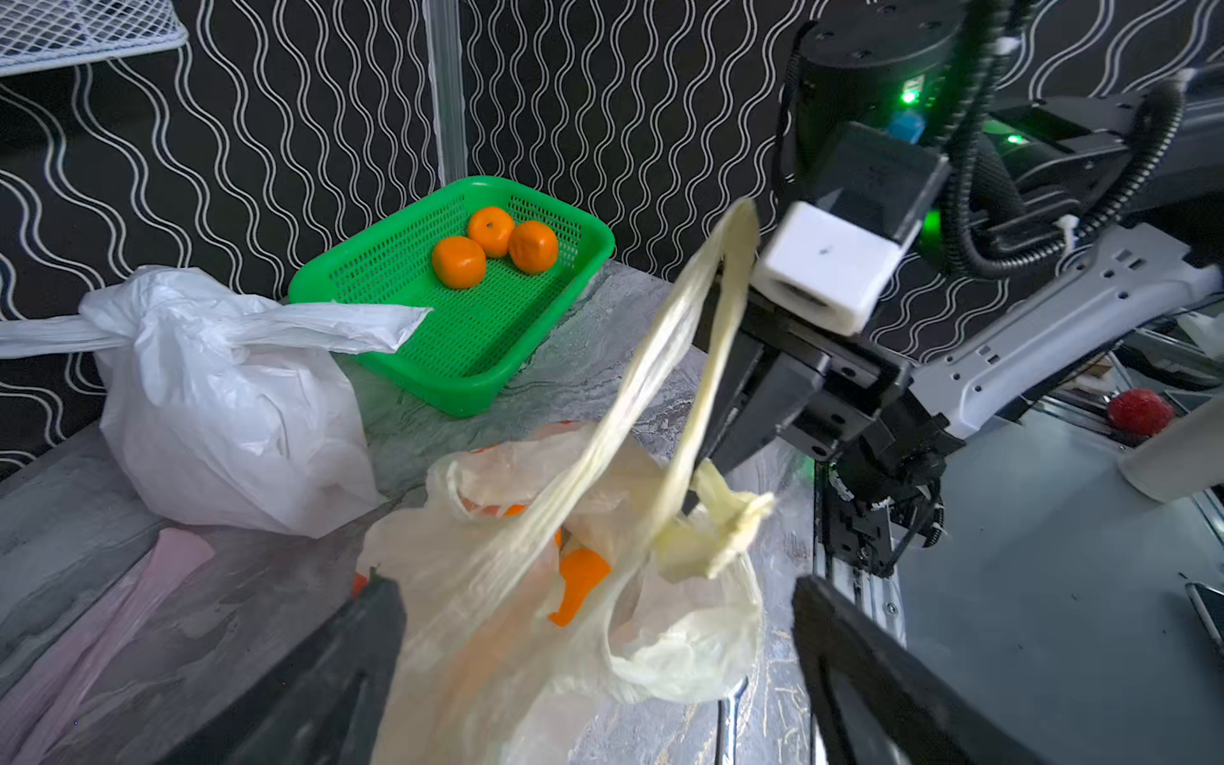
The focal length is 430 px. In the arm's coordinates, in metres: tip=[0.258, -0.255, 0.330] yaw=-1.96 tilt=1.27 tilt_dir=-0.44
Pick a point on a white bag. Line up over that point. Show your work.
White bag: at (231, 418)
Where the gripper would land: (539, 761)
Gap right in the picture ≈ -0.232 m
Gap up in the picture ≈ 0.152 m
Picture right, in the arm's axes = (cos(yaw), sin(yaw)) = (cos(-1.96), sin(-1.96)) = (-0.379, -0.925)
Picture up, in the arm's axes = (-sin(yaw), cos(yaw)) = (0.925, -0.379)
Move = gap right × picture right + gap up × picture up = -0.232 × (-0.379, -0.925) + 0.152 × (0.925, -0.379) = (0.229, 0.157) m
Target = tip + move = (0.258, -0.255) + (0.229, 0.157) = (0.487, -0.098) m
Distance to move = √(0.229² + 0.157²) = 0.278 m
Already lined up (within 0.02 m)? 0.278 ≥ 0.02, so no
